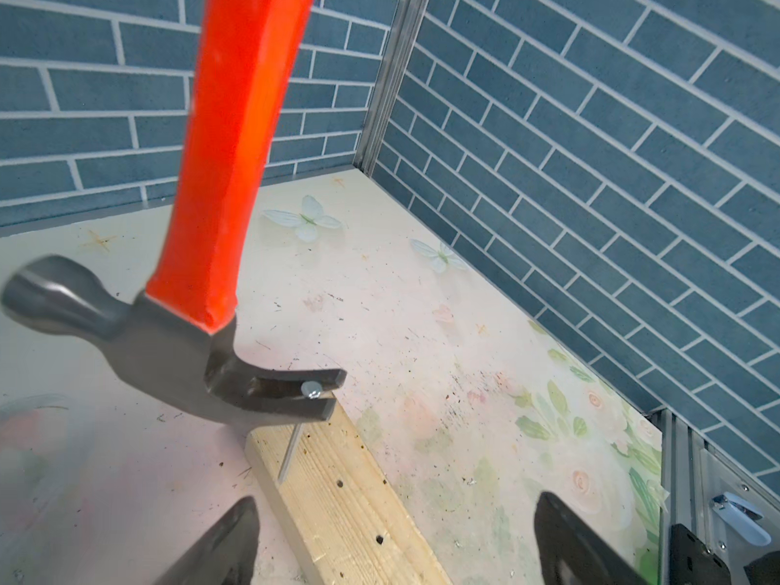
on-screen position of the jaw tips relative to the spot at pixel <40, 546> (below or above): above
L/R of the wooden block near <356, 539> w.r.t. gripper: left
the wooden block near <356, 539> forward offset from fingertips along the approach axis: 84 mm
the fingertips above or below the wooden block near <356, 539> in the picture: above
